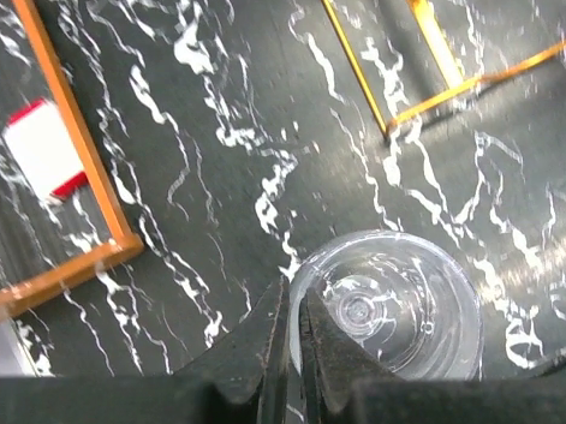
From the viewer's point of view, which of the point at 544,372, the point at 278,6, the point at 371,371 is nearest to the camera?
the point at 371,371

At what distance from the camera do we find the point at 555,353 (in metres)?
0.345

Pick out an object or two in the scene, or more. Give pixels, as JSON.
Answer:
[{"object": "wine glass", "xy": [393, 311]}]

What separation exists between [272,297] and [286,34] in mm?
309

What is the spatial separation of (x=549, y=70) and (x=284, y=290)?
32.4cm

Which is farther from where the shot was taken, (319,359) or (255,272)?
(255,272)

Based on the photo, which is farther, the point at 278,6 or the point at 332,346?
the point at 278,6

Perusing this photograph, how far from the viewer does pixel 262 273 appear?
0.385 meters

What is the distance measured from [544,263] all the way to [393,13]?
8.96 inches

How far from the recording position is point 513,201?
0.355 meters

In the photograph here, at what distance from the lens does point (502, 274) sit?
354 millimetres

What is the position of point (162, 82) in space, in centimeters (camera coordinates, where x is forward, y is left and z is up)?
(40.6, 10.1, 10.9)

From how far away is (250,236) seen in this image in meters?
0.388

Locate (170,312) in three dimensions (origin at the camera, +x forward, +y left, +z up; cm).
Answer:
(39.7, 9.5, -8.5)

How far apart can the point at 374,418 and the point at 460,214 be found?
35.5 cm

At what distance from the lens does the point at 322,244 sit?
1.237 feet

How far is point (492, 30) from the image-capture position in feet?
1.192

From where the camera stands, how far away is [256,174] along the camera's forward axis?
38.9 cm
